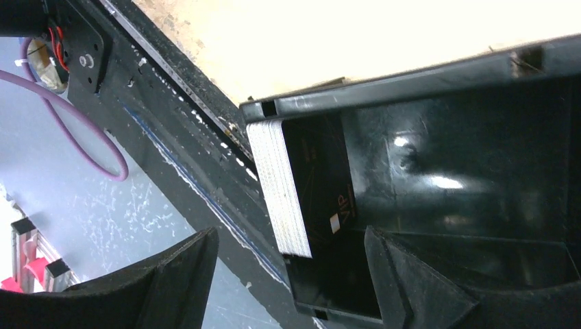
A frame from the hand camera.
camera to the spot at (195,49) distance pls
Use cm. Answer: 23.9cm.
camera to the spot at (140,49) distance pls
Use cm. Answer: 27.0cm.
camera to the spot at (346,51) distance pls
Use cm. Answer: 18.1cm.
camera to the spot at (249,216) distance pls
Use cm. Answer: 26.9cm.
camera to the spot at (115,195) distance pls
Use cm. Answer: 37.5cm.
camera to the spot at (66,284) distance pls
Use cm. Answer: 58.1cm.
